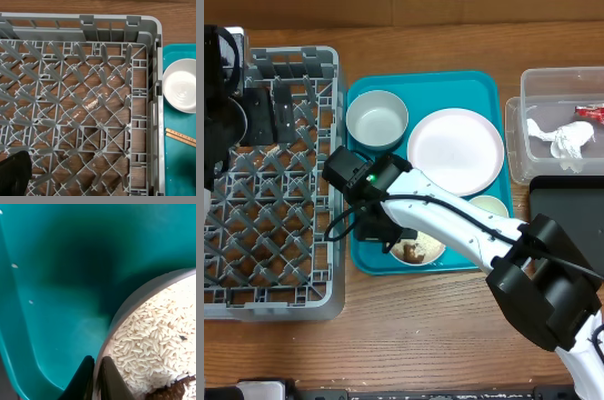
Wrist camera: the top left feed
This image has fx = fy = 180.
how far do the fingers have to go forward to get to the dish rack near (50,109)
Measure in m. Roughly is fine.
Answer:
Approx. 0.27 meters
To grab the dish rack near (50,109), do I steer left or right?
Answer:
Left
